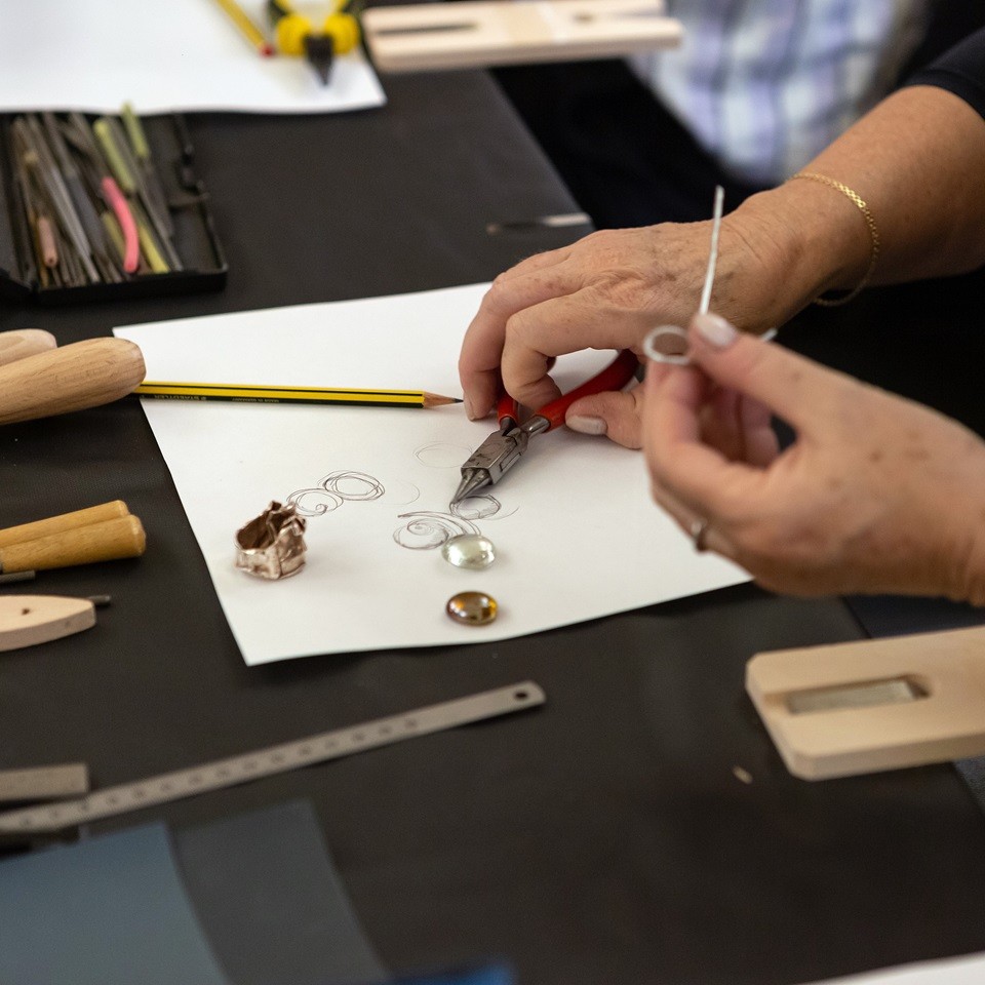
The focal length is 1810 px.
Tell me: the crumpled silver metal piece or the gold chain bracelet, which is nearer the camera?
Answer:
crumpled silver metal piece
Tell me: the yellow pencil seen at (287,395) or point (957,503), which is nearer the camera?
Answer:
point (957,503)
Tell me: the red-handled pliers or point (498,11), which is nearer the camera?
Answer:
red-handled pliers
What distance is point (176,440) from the camera at (m)?
Answer:
0.84
Guess how far point (257,837) is from the lens. Measure in m.
Answer:
0.67
If you measured straight from the red-handled pliers seen at (534,425) to the crumpled silver metal piece seen at (272,543) with a ruler, what would you get (m)?
Answer:
0.15
